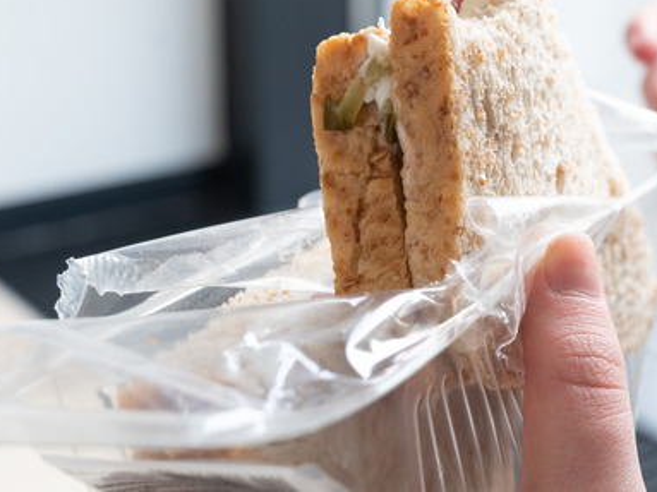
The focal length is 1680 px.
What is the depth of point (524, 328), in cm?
36.9
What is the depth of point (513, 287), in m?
0.363
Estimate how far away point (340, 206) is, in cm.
36.2
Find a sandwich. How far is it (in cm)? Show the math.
Location: (462, 134)
Opposite edges: (338, 35), (654, 306)
Apparent size = sqrt((654 - 338)**2 + (306 - 35)**2) = 416 px
Real size ~ 9.0 cm
Depth = focal length * real size / apparent size = 1680 * 9.0 / 416 = 36.3 cm
